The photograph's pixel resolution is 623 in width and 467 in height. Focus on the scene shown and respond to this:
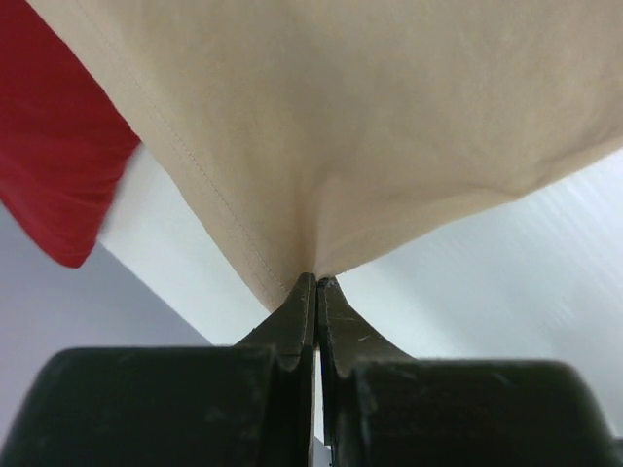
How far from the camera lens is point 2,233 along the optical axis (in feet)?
1.119

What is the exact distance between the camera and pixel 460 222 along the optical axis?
0.179 metres

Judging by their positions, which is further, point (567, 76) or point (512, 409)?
point (567, 76)

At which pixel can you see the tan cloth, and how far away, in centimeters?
(370,117), 16.8 centimeters

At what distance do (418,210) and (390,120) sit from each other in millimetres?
43

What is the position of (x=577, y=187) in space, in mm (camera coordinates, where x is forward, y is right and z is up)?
(150, 104, 19)

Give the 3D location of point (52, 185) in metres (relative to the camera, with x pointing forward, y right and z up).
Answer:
(0.230, -0.162, 0.030)

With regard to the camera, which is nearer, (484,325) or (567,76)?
(567,76)

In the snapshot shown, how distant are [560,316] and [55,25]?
0.269 meters

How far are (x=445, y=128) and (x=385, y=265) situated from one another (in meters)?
0.083

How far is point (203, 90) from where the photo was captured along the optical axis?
0.566ft

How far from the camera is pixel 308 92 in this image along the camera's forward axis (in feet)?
0.562

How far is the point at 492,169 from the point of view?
0.159m

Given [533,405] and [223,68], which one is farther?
[223,68]

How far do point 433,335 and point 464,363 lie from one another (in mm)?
207

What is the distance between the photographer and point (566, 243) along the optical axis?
164 mm

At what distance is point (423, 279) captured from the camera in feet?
0.678

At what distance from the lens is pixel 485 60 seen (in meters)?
0.142
